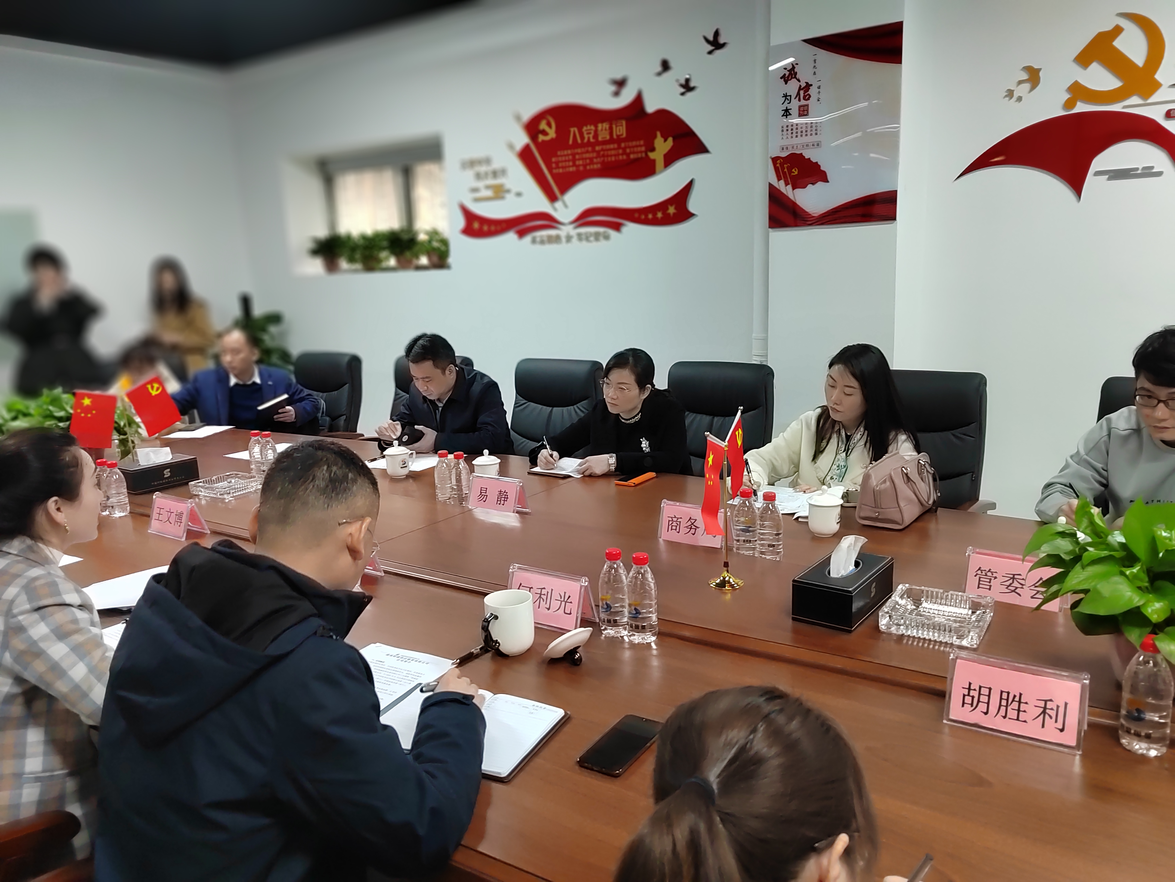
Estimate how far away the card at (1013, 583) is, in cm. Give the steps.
Endpoints: (965, 582), (1060, 600)
True size ≈ 21.4 cm
Apparent size = √((1060 - 965)² + (600 - 582)²) = 97 px
Focal length ≈ 780 px
Distance = focal length × true size / apparent size = 780 × 21.4 / 97 = 172.1 cm
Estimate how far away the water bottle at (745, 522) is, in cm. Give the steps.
Endpoints: (743, 487), (744, 554)
True size ≈ 16.9 cm
Apparent size = √((744 - 743)² + (554 - 487)²) = 67 px
Distance = focal length × true size / apparent size = 780 × 16.9 / 67 = 196.7 cm
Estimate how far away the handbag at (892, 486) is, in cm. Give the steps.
Endpoints: (859, 490), (938, 490)
True size ≈ 23.0 cm
Apparent size = 938 - 859 = 79 px
Distance = focal length × true size / apparent size = 780 × 23.0 / 79 = 227.1 cm
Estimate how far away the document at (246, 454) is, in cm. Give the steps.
Endpoints: (228, 457), (291, 444)
True size ≈ 31.5 cm
Apparent size = √((291 - 228)² + (457 - 444)²) = 64 px
Distance = focal length × true size / apparent size = 780 × 31.5 / 64 = 383.9 cm
